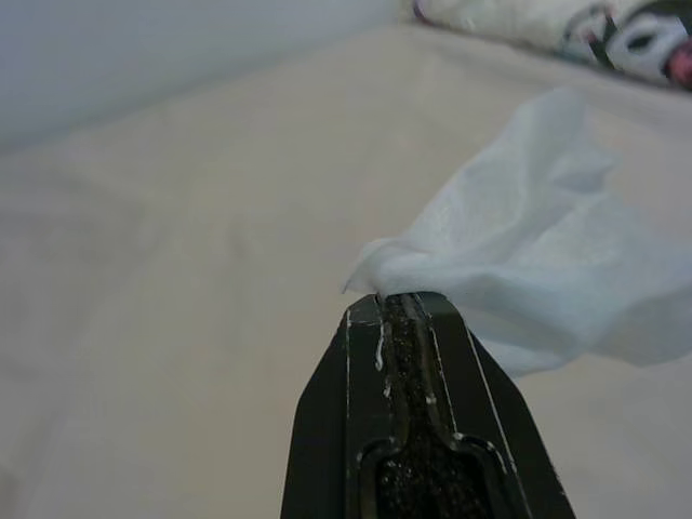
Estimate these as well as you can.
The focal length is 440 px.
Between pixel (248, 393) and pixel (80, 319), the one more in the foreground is pixel (248, 393).
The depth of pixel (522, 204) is 5.1 inches.
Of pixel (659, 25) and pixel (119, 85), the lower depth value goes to pixel (659, 25).
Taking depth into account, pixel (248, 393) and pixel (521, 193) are 8.2 inches apart.
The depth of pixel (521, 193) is 5.1 inches.
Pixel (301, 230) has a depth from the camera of 15.1 inches.
